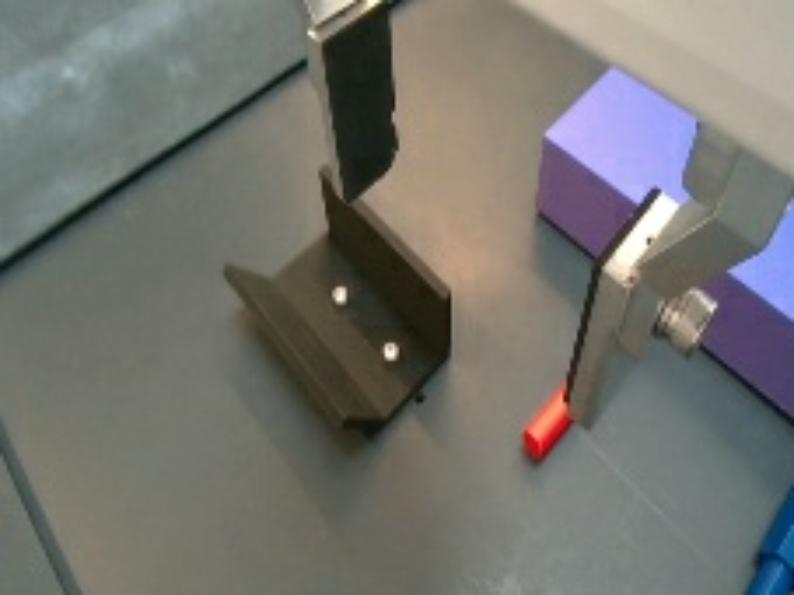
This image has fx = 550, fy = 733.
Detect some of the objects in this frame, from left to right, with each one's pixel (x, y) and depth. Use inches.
black metal bracket: [362, 323], 14.3 in
red cylinder: [550, 421], 12.6 in

